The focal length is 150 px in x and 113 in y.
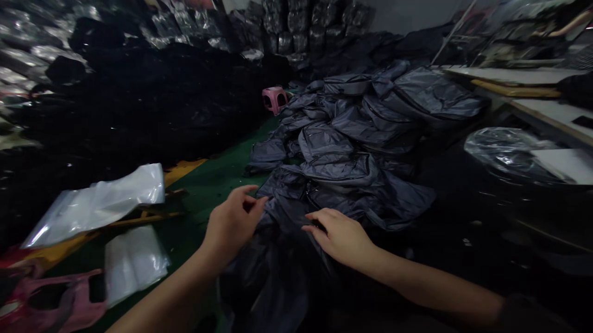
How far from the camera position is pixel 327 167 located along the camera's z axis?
1018mm

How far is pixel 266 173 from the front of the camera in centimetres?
136.1

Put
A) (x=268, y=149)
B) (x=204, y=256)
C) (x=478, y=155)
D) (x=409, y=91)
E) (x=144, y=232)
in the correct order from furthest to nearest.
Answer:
(x=268, y=149), (x=144, y=232), (x=409, y=91), (x=478, y=155), (x=204, y=256)

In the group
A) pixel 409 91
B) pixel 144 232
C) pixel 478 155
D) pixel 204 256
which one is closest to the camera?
pixel 204 256

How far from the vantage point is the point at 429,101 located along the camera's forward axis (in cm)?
77.7

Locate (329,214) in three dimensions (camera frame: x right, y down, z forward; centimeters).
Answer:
(4.9, 10.5, 24.9)

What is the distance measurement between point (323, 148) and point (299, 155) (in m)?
0.33

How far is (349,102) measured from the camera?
3.650 ft

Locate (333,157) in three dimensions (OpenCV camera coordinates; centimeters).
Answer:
(23.0, -10.0, 101.3)

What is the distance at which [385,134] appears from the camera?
0.98 metres

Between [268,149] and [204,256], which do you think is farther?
[268,149]

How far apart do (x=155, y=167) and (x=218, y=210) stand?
1168mm

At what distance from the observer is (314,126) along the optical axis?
1205 millimetres

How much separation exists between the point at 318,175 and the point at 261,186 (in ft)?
1.48

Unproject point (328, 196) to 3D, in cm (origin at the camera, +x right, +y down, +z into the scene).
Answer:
(17.9, 24.2, 95.8)

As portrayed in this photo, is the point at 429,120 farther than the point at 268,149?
No

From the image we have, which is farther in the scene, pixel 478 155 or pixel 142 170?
pixel 142 170

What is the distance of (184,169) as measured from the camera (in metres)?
1.48

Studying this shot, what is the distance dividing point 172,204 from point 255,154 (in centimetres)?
81.5

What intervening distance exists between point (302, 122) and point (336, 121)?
37.5cm

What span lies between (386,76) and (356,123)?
368mm

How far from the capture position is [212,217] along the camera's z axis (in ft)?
0.70

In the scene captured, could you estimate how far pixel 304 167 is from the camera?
109.8 centimetres
